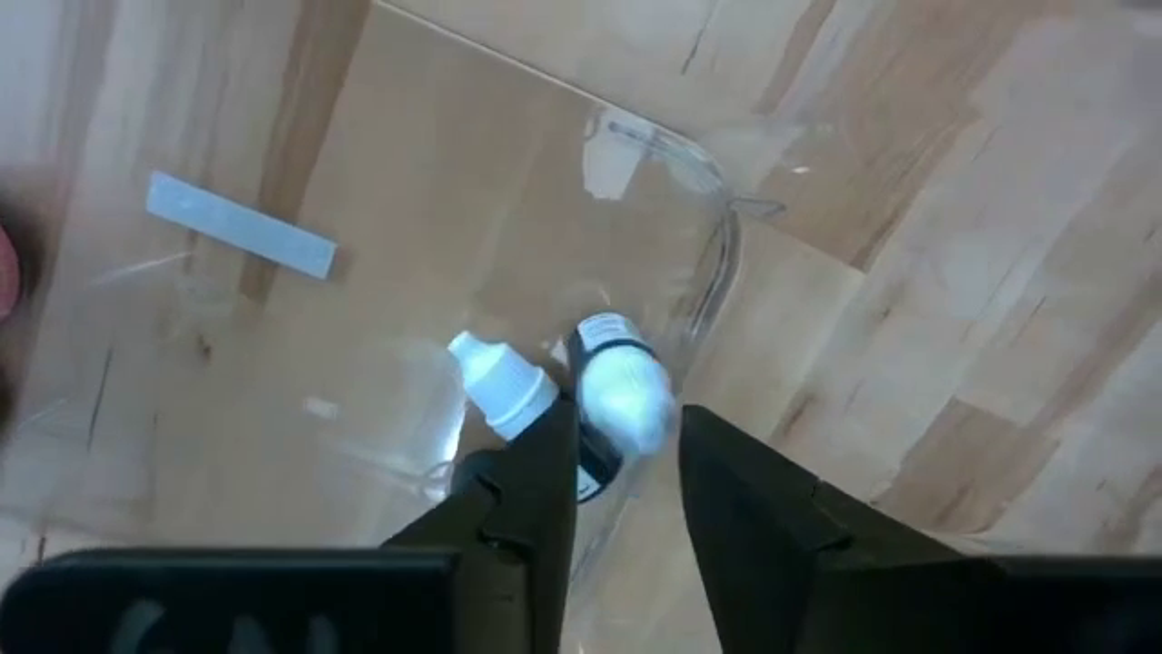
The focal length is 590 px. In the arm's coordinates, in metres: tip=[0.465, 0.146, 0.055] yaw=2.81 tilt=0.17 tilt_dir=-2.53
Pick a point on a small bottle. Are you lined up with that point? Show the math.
Small bottle: pixel (627, 402)
Where the gripper would land: (633, 420)
Error right in the picture ≈ -0.001 m
Error up in the picture ≈ 0.003 m
Picture right, in the arm's axes = (cos(yaw), sin(yaw)) = (cos(2.81), sin(2.81)) = (-0.946, 0.326)
Picture up, in the arm's axes = (-sin(yaw), cos(yaw)) = (-0.326, -0.946)
Move = error right × picture right + error up × picture up = -0.001 × (-0.946, 0.326) + 0.003 × (-0.326, -0.946) = (0.000, -0.003) m
Goal = tip + move = (0.465, 0.146) + (0.000, -0.003) = (0.465, 0.143) m
Length of the move = √(0.000² + (-0.003)²) = 0.003 m
Lined up (within 0.02 m)? 0.003 < 0.02, so yes
